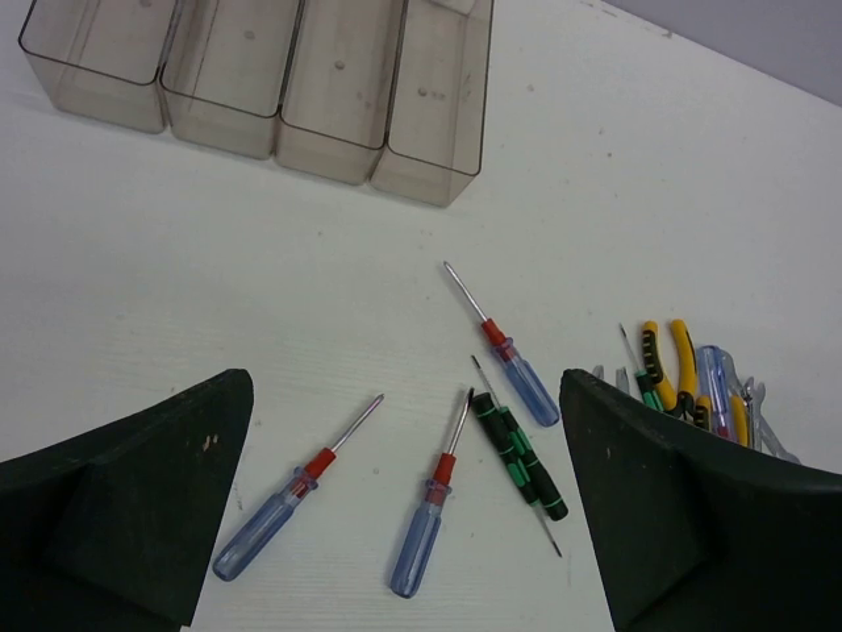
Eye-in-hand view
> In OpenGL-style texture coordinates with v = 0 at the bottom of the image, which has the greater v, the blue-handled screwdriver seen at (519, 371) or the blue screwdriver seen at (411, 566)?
The blue-handled screwdriver.
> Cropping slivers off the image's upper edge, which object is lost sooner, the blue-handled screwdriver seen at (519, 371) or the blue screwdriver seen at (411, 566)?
The blue-handled screwdriver.
